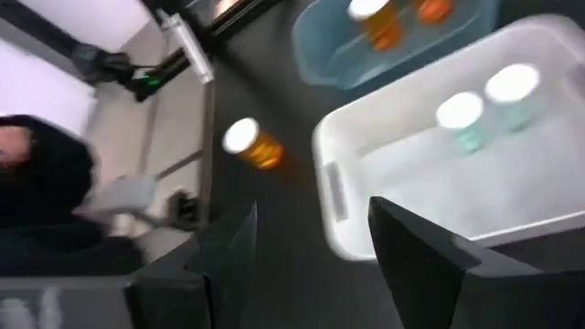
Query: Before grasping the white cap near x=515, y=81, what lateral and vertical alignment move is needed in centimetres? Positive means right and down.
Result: 14.9, -3.5
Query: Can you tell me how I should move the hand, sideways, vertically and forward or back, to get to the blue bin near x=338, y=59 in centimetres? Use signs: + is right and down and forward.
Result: 5.5, -4.3, 34.2
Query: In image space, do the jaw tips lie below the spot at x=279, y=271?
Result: no
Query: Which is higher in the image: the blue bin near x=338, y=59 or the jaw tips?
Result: the blue bin near x=338, y=59
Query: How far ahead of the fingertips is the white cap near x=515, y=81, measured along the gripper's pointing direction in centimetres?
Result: 12.0
